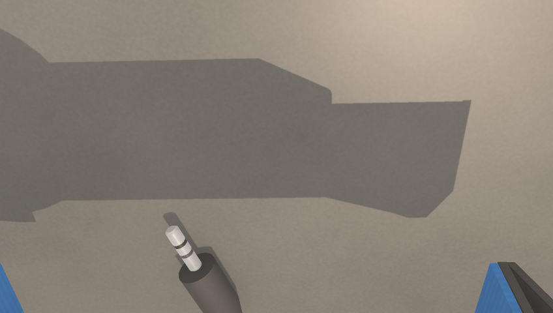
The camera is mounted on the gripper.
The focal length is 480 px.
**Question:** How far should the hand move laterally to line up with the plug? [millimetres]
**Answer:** 12 left

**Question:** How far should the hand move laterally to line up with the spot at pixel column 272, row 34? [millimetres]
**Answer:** 5 right

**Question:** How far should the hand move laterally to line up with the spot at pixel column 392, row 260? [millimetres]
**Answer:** 37 right

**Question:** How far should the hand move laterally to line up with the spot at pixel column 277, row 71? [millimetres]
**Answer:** 6 right

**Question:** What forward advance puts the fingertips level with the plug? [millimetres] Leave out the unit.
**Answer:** 18

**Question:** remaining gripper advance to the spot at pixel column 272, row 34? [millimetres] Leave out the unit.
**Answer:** 29

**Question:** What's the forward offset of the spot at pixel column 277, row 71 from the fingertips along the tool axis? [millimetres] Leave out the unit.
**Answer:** 29

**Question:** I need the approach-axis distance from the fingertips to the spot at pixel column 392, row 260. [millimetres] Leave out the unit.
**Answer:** 28

